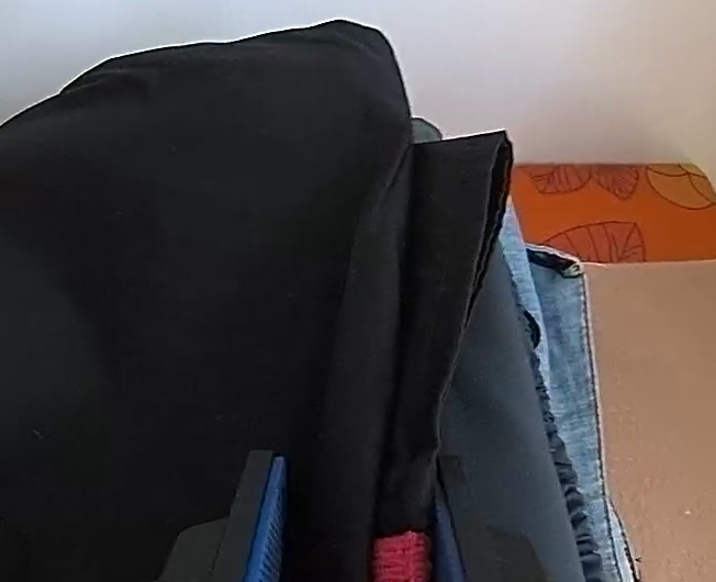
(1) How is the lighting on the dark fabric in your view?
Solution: The black fabric looks very dark, with little detail visible, while the wall behind it is bright.
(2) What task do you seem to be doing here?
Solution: I seem to be handling folded clothes in a pile, perhaps picking up or stacking a black garment.
(3) Is point (465,53) farther from the camera than point (279,319)? Reply YES or NO.
Solution: YES
(4) Looking at this photo, what's the depth of the spot at (709,445)?
Solution: approximately 24 centimetres
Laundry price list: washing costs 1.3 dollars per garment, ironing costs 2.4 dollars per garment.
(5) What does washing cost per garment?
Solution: 1.3 dollars
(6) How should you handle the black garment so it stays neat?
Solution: Grip it firmly and lift slowly, keeping the folds together.
